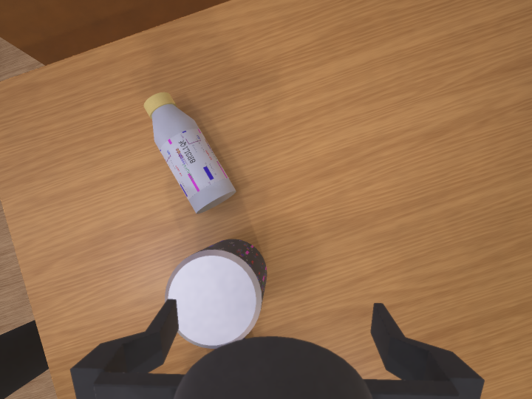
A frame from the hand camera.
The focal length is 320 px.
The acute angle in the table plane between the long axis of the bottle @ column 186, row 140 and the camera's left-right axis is 59°.
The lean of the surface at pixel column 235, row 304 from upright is 90°.
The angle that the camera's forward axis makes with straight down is 3°.
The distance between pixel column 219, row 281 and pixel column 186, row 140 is 14.5 cm.
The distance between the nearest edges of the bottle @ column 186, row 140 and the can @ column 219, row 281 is 3.5 cm.
